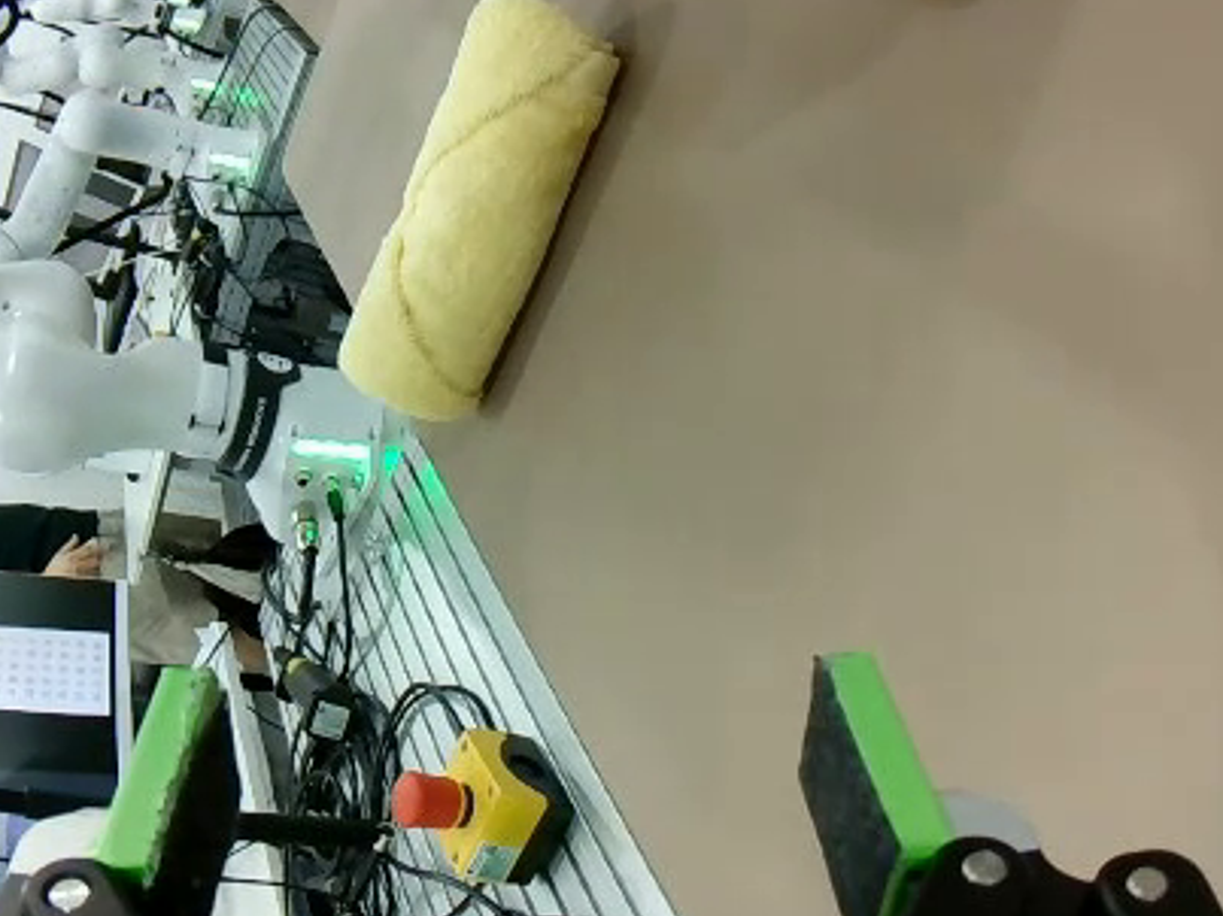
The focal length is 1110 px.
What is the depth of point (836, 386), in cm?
35.6
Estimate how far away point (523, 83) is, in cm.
49.9
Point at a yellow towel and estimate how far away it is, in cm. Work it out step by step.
Pixel: (474, 186)
Endpoints: (400, 410), (560, 7)
Size in pixels = sqrt((560 - 400)^2 + (410 - 7)^2) = 434 px
Actual size ≈ 21.8 cm
Depth = focal length * actual size / size in pixels = 1110 * 21.8 / 434 = 55.8 cm
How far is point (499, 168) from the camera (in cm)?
51.5
